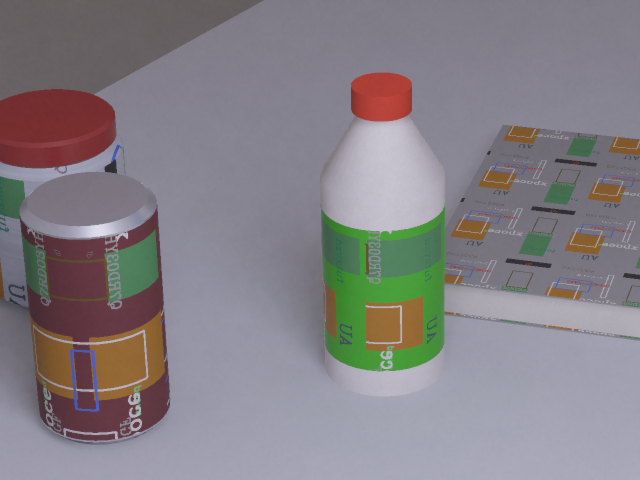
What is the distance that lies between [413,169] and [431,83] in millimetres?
401

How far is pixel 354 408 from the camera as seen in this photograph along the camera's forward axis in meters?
1.089

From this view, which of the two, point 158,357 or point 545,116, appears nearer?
point 158,357

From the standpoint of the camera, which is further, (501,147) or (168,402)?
(501,147)

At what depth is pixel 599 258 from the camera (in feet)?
3.872

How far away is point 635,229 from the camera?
1209 mm

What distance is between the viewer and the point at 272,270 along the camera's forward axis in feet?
4.001

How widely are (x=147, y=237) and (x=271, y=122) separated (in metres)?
0.381

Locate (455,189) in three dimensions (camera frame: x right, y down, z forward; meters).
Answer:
(0.082, -0.031, 1.304)

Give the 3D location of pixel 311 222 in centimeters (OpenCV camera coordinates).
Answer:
(-0.5, -1.0, 127.1)

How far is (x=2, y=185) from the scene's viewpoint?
45.14 inches

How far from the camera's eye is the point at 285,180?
52.00 inches

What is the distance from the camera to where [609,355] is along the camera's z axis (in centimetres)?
112.9

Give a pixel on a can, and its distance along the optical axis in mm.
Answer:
(96,306), 1024 mm

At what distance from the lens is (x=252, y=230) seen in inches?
49.74

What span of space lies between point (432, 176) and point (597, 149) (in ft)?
0.883

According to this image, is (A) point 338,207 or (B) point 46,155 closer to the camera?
(A) point 338,207

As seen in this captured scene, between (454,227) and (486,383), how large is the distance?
0.448 feet
